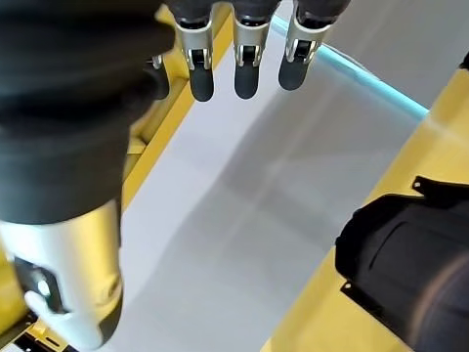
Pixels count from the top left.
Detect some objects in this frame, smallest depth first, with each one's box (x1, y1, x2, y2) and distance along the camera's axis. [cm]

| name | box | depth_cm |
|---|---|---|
| black plastic part | [278, 56, 308, 91] | 16.2 |
| black plastic part | [189, 64, 214, 102] | 17.2 |
| black plastic part | [234, 62, 259, 100] | 18.1 |

